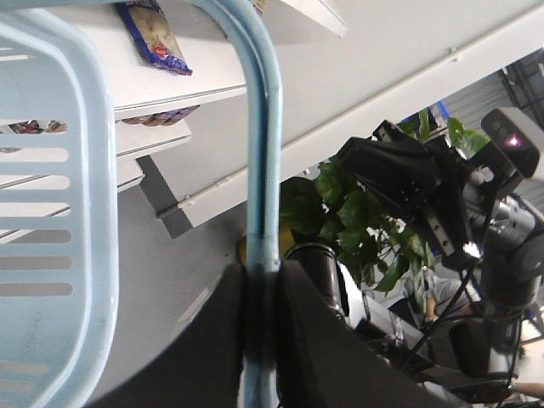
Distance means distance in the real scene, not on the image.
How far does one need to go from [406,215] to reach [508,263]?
15.4cm

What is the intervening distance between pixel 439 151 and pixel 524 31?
1093 mm

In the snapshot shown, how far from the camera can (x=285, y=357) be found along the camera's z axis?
8.8cm

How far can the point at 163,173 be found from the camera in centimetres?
157.1

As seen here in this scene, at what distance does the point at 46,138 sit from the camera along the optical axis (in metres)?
0.25

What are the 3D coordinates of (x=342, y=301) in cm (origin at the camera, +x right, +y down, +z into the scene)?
(9.3, 12.9, 47.2)

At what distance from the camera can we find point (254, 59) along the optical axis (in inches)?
3.99

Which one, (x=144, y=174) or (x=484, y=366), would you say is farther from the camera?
(x=144, y=174)

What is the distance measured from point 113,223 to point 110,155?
0.136 feet

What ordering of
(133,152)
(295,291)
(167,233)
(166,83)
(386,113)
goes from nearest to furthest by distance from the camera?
(295,291), (166,83), (133,152), (386,113), (167,233)

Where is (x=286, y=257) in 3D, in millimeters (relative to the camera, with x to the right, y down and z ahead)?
(29, 82, 484)

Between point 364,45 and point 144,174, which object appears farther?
point 144,174

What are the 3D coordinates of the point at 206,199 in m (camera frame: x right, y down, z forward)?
(-0.210, 0.047, 1.594)

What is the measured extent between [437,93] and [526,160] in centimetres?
107.2

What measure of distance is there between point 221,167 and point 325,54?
1.767 ft

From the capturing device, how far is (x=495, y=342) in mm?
436

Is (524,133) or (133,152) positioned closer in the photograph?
(524,133)

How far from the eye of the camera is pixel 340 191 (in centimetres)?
168.1

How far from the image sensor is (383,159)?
0.34 m

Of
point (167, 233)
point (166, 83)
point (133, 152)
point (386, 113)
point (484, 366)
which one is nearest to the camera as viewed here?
point (484, 366)

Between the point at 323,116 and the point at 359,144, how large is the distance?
106.7 cm

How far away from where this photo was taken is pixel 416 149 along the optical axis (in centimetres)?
34.3

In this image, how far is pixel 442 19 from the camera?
119.6cm
